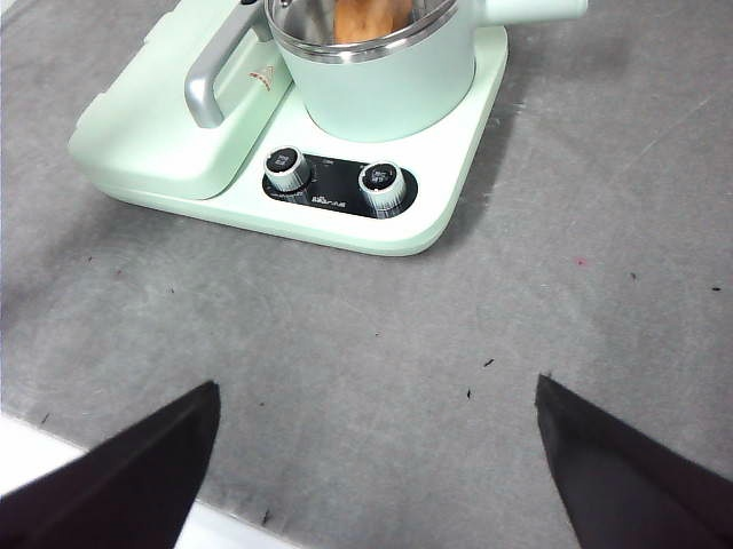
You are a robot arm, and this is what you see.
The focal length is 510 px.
Query: Relative to the camera, where is the knob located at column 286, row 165? Axes are x right, y down, z forward; units are centimeters.
Result: (-7.0, -8.5, 40.7)
Query: How would the fingertips need to move, in centimeters along the camera axes x right, y down, z forward, to reach the orange-brown potato? Give x, y, z.
Result: (-1.3, -21.9, 26.4)
